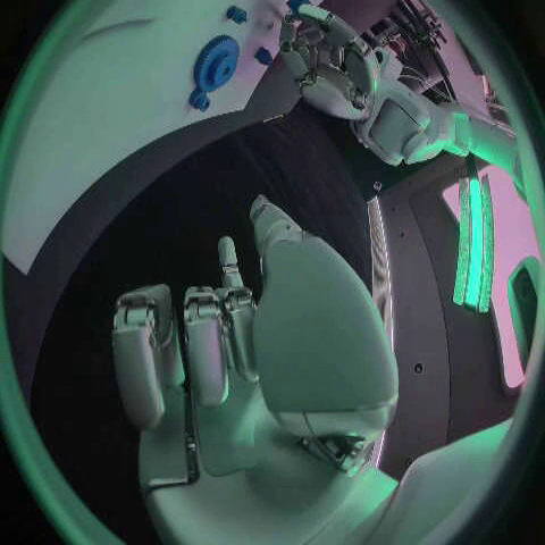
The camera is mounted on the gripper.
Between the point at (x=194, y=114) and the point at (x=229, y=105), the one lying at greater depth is the point at (x=229, y=105).
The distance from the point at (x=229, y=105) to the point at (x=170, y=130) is 0.122 metres.
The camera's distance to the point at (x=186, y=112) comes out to 0.135 metres.
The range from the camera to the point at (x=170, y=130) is 0.133 metres.
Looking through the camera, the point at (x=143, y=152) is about 0.122 metres away.
